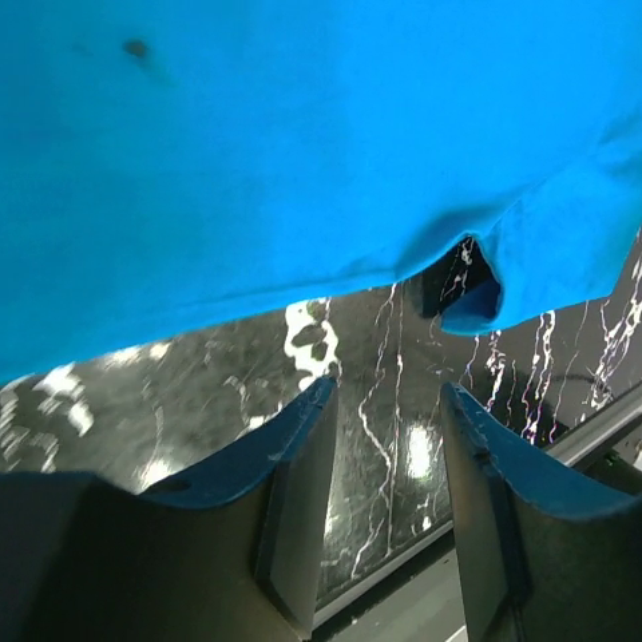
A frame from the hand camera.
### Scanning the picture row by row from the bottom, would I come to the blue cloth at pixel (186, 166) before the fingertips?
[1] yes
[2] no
2

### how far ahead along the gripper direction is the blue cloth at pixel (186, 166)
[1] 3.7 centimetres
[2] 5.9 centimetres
2

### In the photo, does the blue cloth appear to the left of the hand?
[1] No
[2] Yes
2

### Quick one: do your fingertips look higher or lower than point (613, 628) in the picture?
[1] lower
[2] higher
2

